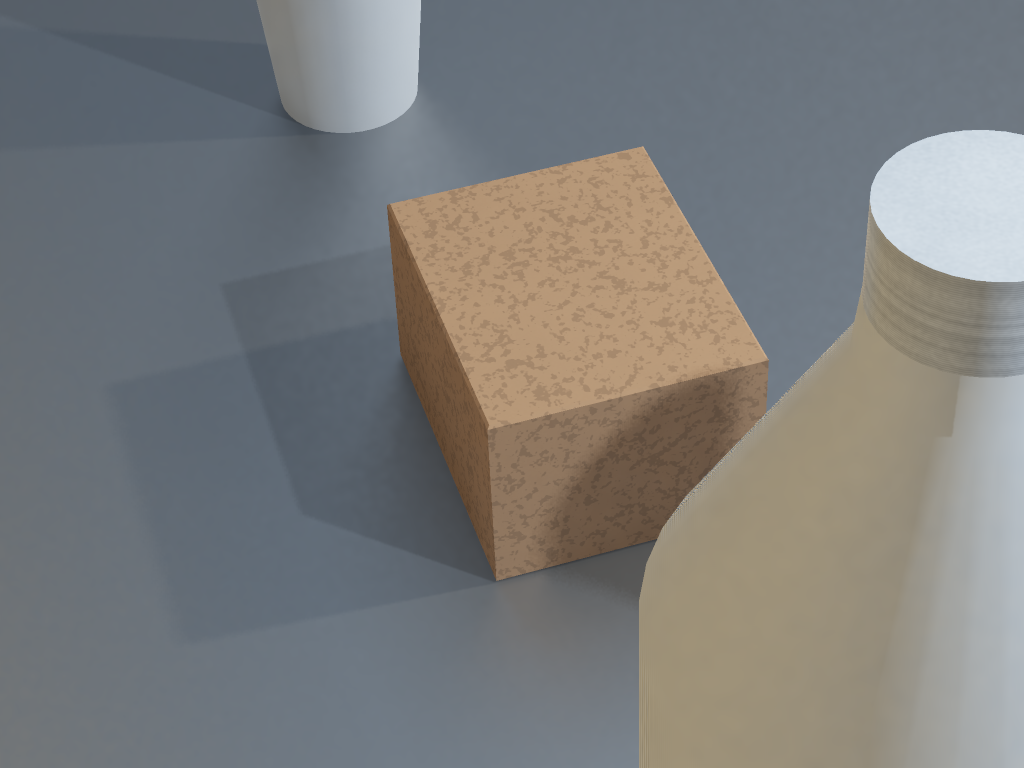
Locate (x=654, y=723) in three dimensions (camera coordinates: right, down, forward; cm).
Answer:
(2.1, 5.0, 35.5)

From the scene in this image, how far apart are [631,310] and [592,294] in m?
0.013

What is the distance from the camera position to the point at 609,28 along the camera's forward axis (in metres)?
0.867

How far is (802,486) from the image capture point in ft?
1.070

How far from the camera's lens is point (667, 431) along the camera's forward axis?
2.156ft

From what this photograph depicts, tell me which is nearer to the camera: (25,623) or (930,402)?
(930,402)

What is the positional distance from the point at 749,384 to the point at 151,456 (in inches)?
7.21

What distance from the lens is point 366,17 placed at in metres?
0.792

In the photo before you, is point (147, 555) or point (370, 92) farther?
point (370, 92)

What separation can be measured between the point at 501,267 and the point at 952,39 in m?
0.251

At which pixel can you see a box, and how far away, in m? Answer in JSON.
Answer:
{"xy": [570, 354], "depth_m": 0.654}

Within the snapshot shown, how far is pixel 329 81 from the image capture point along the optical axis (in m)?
0.810

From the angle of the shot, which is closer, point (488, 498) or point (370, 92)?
point (488, 498)

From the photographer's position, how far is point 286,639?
664mm

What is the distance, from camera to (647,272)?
26.67 inches

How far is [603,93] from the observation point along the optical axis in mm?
839

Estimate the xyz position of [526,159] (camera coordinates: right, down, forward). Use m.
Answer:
(0.005, -0.075, 0.814)

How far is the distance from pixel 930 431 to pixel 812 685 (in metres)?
0.040
